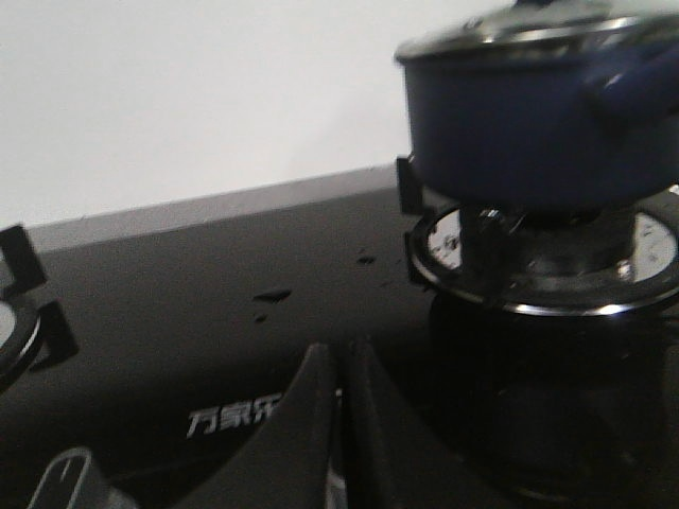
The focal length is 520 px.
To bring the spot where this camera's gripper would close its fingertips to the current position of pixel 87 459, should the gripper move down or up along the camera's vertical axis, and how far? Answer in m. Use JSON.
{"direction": "down", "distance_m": 0.047}

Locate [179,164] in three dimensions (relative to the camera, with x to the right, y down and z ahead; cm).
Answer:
(-17.2, -7.4, 56.3)

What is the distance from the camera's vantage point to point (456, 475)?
0.223 ft

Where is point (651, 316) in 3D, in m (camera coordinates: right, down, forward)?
(0.165, 0.044, 0.280)

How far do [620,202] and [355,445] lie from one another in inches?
9.21

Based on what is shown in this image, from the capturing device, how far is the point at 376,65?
556 mm

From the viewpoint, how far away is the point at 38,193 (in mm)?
551

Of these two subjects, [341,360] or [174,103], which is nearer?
[341,360]

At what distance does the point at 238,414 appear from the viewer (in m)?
0.256

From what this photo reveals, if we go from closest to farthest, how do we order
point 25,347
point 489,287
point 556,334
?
point 556,334 < point 489,287 < point 25,347

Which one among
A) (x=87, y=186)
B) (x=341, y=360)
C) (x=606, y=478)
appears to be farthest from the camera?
(x=87, y=186)

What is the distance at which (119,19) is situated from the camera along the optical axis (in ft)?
1.641

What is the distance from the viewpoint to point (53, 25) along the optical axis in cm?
49.3

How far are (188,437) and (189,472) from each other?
0.072ft

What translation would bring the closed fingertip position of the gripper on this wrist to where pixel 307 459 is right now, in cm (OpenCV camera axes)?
(-0.4, -0.3, -4.6)

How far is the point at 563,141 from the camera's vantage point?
249 mm

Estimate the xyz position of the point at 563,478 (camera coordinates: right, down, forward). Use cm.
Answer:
(8.5, 9.3, 20.0)

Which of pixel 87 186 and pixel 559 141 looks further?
pixel 87 186

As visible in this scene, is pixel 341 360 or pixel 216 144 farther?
pixel 216 144

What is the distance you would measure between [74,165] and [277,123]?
21.3cm

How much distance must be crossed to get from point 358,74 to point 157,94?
0.679ft

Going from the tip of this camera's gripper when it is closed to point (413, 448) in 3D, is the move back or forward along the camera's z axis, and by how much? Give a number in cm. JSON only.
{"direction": "back", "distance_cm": 4.2}

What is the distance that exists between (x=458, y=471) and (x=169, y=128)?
53.4 centimetres

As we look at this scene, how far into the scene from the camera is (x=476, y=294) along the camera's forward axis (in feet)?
1.016

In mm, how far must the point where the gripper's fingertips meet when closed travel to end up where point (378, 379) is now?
24

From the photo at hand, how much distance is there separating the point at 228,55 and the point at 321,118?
114 mm

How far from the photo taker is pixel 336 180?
0.561 metres
